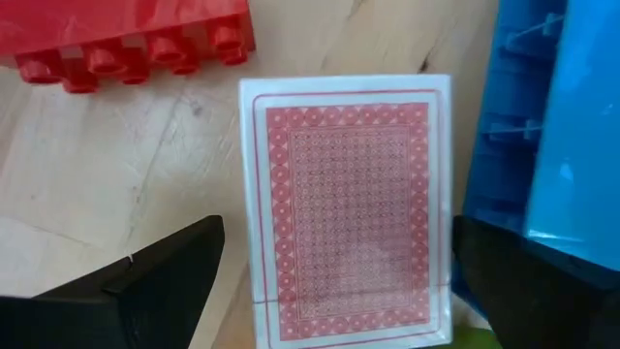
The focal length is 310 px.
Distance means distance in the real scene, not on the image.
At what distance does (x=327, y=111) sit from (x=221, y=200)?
0.165 ft

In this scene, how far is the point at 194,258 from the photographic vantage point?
0.09 meters

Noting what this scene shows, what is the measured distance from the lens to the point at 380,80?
0.331 ft

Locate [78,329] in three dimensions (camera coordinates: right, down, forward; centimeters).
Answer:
(-3.7, 2.4, 4.9)

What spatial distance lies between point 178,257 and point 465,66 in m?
0.12

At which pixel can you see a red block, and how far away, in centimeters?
[127, 39], 8.2 centimeters

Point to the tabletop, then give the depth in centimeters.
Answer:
(115,184), 11.0 centimeters

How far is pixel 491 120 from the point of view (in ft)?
0.34

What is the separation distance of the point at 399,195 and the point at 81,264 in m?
0.12

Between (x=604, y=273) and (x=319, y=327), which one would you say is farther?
(x=319, y=327)

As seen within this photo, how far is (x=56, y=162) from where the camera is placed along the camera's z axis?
0.11 metres

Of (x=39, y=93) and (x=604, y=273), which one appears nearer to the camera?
(x=604, y=273)

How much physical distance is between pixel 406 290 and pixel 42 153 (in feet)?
0.44

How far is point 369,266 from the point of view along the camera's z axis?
10.7 centimetres

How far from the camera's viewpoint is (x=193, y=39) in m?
0.09

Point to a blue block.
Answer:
(542,126)

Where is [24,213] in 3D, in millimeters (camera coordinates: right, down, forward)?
(-100, 13, 108)

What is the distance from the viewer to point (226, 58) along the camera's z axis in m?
0.10

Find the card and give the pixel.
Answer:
[346, 206]

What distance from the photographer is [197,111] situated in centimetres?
11.1
